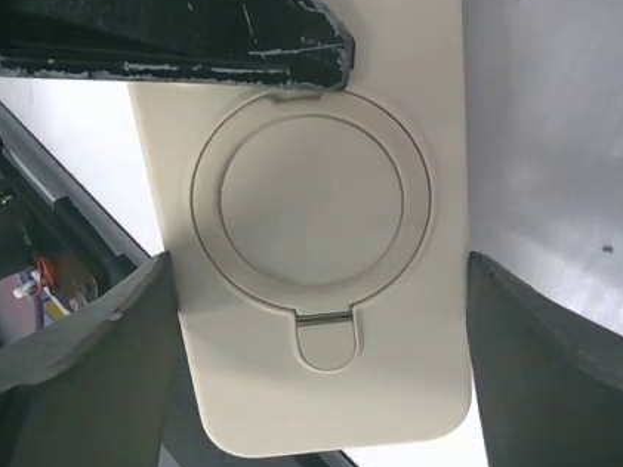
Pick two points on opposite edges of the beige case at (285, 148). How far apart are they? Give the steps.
Physical size ≈ 7.3 cm
Edges: (144, 153), (464, 143)
Size in pixels = √((464 - 144)² + (153 - 143)²) = 320 px
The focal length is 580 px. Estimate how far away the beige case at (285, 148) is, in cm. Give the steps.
Depth = focal length × physical size / size in pixels = 580 × 7.3 / 320 = 13.2 cm
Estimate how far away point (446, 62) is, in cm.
12.6
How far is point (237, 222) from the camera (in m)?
0.135
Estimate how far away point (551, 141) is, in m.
0.143
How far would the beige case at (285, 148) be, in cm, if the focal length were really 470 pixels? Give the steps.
Depth = focal length × physical size / size in pixels = 470 × 7.3 / 320 = 10.7 cm
